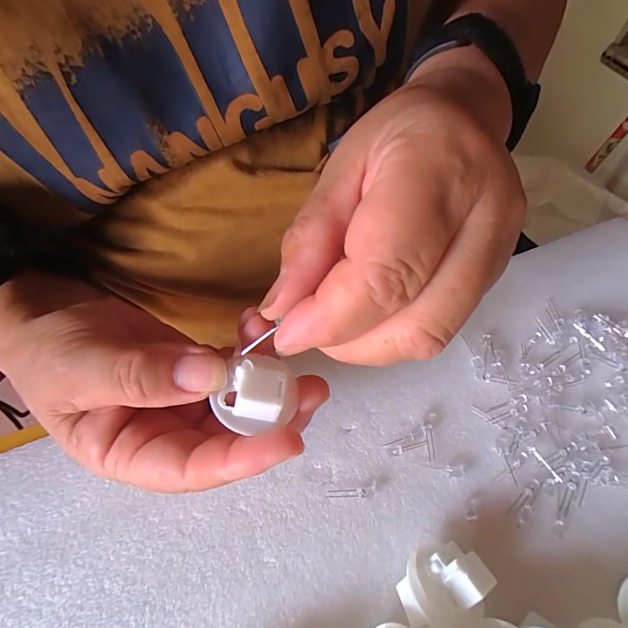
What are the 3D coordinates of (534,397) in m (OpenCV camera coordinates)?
(0.126, 0.048, 0.216)

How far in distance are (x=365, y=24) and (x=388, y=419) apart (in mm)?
197

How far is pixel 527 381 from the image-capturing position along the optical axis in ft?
0.73

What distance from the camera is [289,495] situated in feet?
0.64

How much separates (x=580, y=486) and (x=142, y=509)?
22.3 cm

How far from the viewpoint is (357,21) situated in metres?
0.17

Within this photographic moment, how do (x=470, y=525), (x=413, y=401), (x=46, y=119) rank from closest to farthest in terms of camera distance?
(x=46, y=119) < (x=470, y=525) < (x=413, y=401)

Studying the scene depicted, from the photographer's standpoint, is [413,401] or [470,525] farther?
[413,401]

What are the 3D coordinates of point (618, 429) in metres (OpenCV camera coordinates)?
(0.168, 0.064, 0.209)

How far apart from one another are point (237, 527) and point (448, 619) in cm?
10.0

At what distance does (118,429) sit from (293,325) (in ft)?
0.29

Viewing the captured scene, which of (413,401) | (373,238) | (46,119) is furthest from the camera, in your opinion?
(413,401)

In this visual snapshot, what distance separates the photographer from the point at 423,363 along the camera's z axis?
230 millimetres

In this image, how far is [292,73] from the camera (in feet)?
0.57

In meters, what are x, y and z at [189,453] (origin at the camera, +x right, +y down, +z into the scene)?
(-0.045, 0.051, 0.137)

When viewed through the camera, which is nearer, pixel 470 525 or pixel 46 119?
pixel 46 119

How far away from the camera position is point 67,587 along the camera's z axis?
17.5 cm

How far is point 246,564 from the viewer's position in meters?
0.18

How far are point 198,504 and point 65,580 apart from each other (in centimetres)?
6.6

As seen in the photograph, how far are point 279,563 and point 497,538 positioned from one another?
10.6cm

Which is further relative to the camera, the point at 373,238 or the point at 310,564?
the point at 310,564

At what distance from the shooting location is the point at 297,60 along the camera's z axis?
17.1 cm

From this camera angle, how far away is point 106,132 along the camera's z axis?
0.558ft
